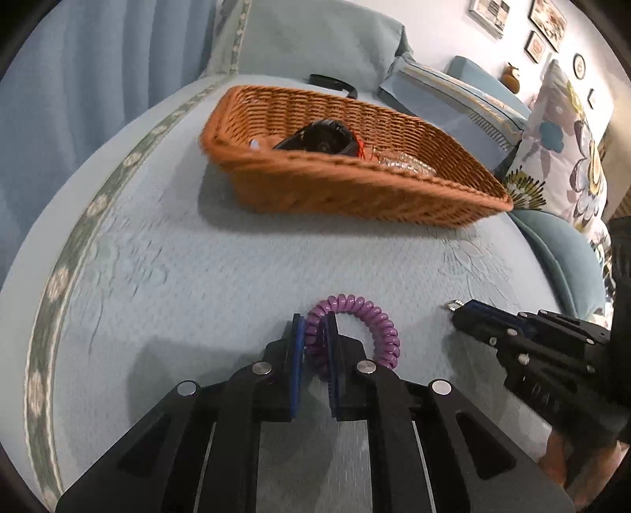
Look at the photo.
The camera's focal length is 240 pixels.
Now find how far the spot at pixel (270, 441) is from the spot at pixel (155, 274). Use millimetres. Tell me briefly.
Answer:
The distance is about 116mm.
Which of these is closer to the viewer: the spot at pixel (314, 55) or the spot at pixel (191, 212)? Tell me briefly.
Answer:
Should be the spot at pixel (191, 212).
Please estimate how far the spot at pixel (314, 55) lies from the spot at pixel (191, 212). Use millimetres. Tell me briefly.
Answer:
Roughly 991mm.
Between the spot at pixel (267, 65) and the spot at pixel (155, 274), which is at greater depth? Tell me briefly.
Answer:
It would be the spot at pixel (267, 65).
